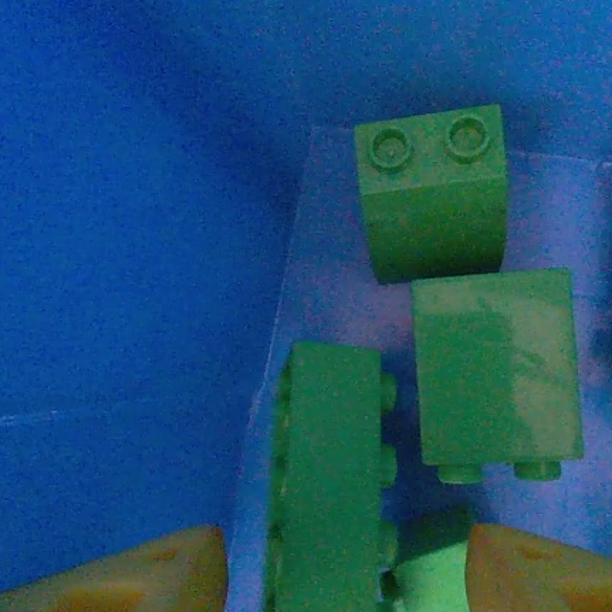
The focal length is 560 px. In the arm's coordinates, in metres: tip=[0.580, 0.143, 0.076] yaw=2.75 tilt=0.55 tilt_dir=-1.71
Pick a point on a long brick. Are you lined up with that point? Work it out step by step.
Long brick: at (324, 483)
Where the gripper would land: (353, 538)
Offset right in the picture ~ -0.005 m
Offset up in the picture ~ 0.010 m
Picture right, in the arm's axes = (cos(yaw), sin(yaw)) = (cos(2.75), sin(2.75)) = (-0.924, 0.382)
Picture up, in the arm's axes = (-sin(yaw), cos(yaw)) = (-0.382, -0.924)
Move = offset right * picture right + offset up * picture up = -0.005 * (-0.924, 0.382) + 0.010 * (-0.382, -0.924) = (0.001, -0.011) m
New position = tip + move = (0.580, 0.143) + (0.001, -0.011) = (0.581, 0.132) m
Length of the move = sqrt(0.001**2 + (-0.011)**2) = 0.011 m
Lined up (within 0.02 m)? 0.011 < 0.02, so yes
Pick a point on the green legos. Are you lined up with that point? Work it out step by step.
Green legos: at (496, 365)
Where the gripper would land: (353, 538)
Offset right in the picture ~ 0.028 m
Offset up in the picture ~ 0.032 m
Picture right, in the arm's axes = (cos(yaw), sin(yaw)) = (cos(2.75), sin(2.75)) = (-0.924, 0.382)
Picture up, in the arm's axes = (-sin(yaw), cos(yaw)) = (-0.382, -0.924)
Move = offset right * picture right + offset up * picture up = 0.028 * (-0.924, 0.382) + 0.032 * (-0.382, -0.924) = (-0.038, -0.019) m
New position = tip + move = (0.580, 0.143) + (-0.038, -0.019) = (0.542, 0.124) m
Length of the move = sqrt((-0.038)**2 + (-0.019)**2) = 0.042 m
Lined up (within 0.02 m)? 0.042 >= 0.02, so no
